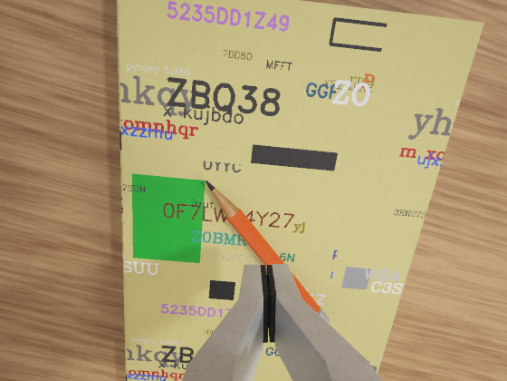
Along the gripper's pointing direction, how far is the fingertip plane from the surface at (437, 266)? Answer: approximately 7.3 centimetres
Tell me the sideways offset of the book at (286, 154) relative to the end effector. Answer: right: 1.2 centimetres
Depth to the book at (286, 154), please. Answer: approximately 18.0 centimetres
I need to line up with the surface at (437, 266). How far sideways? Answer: right: 11.0 centimetres
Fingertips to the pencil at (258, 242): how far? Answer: approximately 4.1 centimetres
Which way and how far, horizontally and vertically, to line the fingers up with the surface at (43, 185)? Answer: left: 11.9 centimetres, up: 2.3 centimetres
